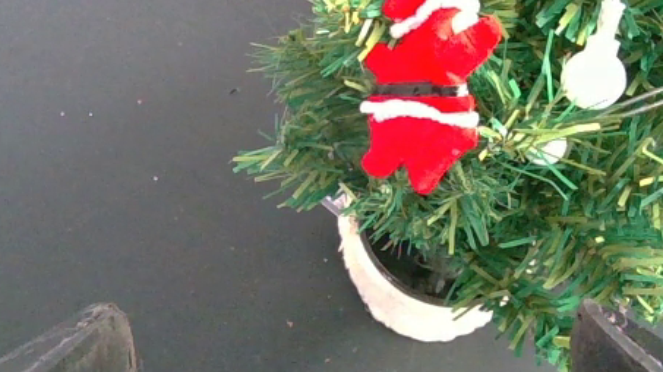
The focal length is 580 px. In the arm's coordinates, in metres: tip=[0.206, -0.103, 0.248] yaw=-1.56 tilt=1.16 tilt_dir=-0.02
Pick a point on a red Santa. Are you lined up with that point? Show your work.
Red Santa: pixel (422, 94)
Where the gripper would land if it went straight down: below the picture
Error right in the picture ≈ 0.017 m
Error up in the picture ≈ 0.068 m
Picture right, in the arm's axes = (cos(yaw), sin(yaw)) = (cos(-1.56), sin(-1.56)) = (0.011, -1.000)
Picture up, in the arm's axes = (-sin(yaw), cos(yaw)) = (1.000, 0.011)
Move = error right * picture right + error up * picture up = 0.017 * (0.011, -1.000) + 0.068 * (1.000, 0.011) = (0.068, -0.016) m
Goal = tip + move = (0.206, -0.103) + (0.068, -0.016) = (0.274, -0.119) m
Distance to move = sqrt(0.068^2 + (-0.016)^2) = 0.070 m
Lined up (within 0.02 m)? 0.070 >= 0.02, so no
